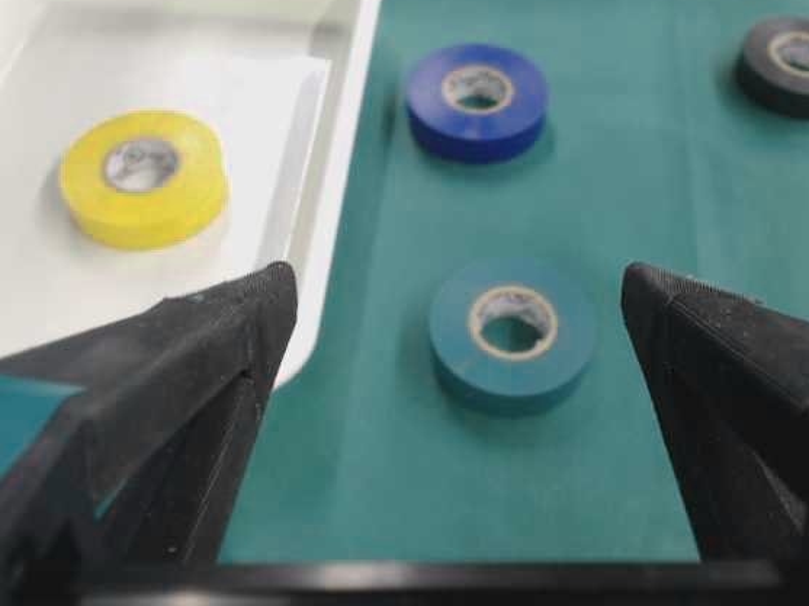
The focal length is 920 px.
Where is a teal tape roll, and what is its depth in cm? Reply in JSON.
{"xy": [488, 377], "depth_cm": 37.6}
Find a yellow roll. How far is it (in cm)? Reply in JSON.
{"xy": [143, 180], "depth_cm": 43.3}
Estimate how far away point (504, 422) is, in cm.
38.3
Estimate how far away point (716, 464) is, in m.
0.133
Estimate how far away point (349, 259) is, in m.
0.434
